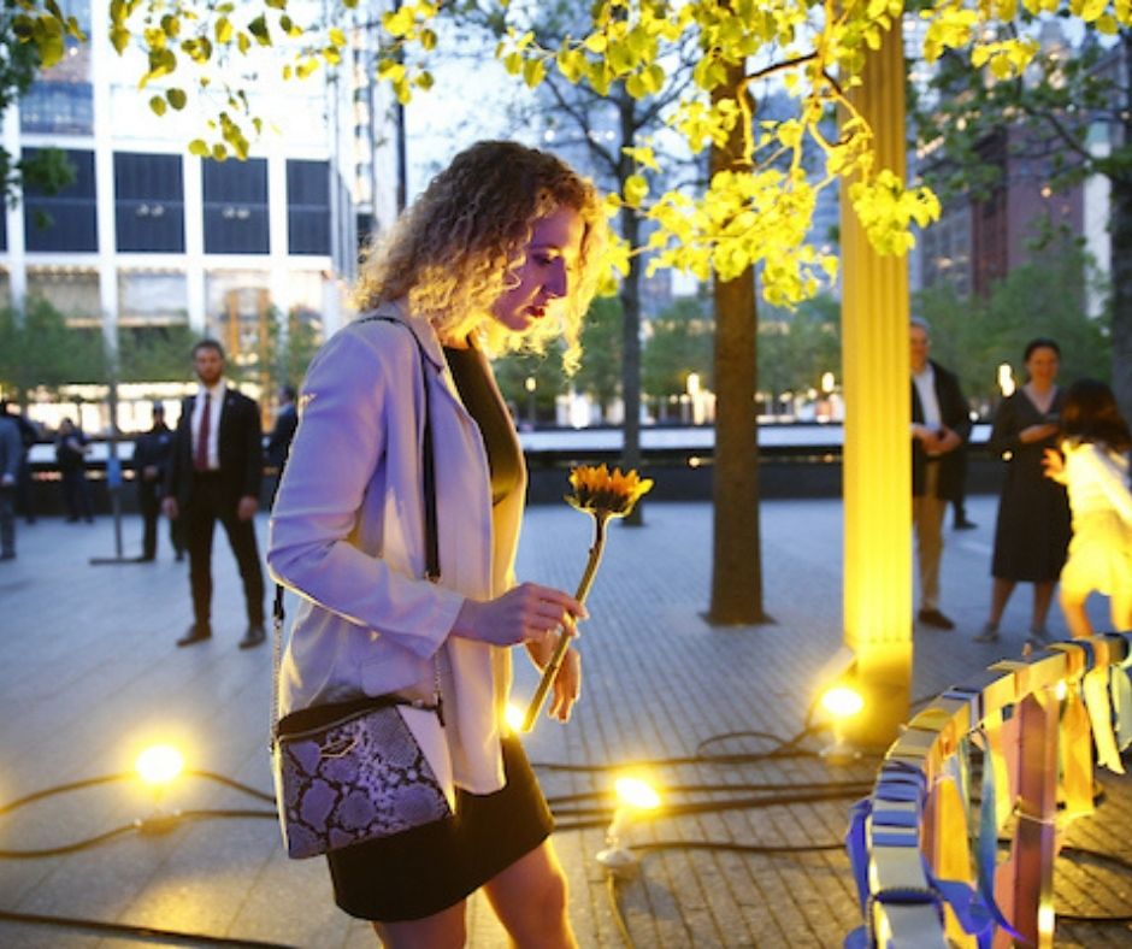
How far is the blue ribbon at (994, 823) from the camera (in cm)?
257.2
